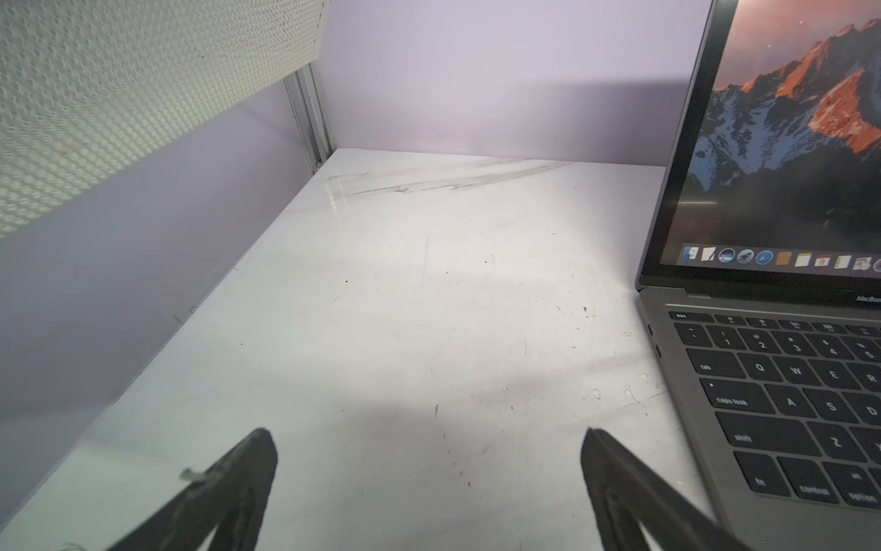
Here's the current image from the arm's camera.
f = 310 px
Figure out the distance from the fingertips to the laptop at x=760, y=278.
Estimated at 258 mm.
